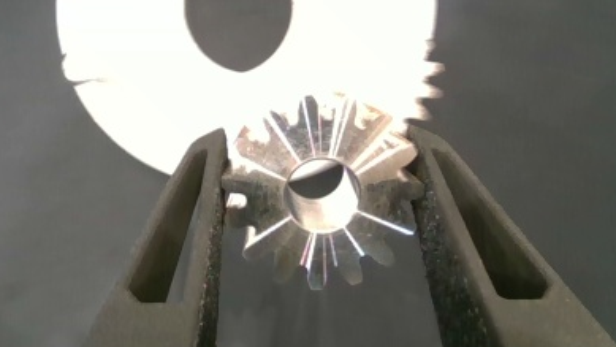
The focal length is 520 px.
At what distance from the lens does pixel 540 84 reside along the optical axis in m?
0.21

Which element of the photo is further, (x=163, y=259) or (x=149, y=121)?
(x=149, y=121)

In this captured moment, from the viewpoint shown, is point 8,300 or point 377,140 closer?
point 377,140

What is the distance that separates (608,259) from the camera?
212 mm

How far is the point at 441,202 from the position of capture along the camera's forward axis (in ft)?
0.32

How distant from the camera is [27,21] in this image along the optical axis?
20.5cm

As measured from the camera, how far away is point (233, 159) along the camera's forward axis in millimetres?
109

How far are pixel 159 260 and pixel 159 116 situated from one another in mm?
125

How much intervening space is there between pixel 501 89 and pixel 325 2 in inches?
3.00

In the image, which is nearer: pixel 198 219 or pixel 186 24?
pixel 198 219

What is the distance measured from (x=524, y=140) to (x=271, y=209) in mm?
137

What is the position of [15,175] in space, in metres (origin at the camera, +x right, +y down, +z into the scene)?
(-0.126, 0.001, 0.211)

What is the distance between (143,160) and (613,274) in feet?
0.63

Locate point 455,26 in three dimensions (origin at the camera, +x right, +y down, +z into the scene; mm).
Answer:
(56, -57, 204)

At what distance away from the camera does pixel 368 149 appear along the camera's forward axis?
0.346 ft

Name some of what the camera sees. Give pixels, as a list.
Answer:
- smaller gear (320, 189)

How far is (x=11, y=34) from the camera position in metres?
0.20

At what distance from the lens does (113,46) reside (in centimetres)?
20.0
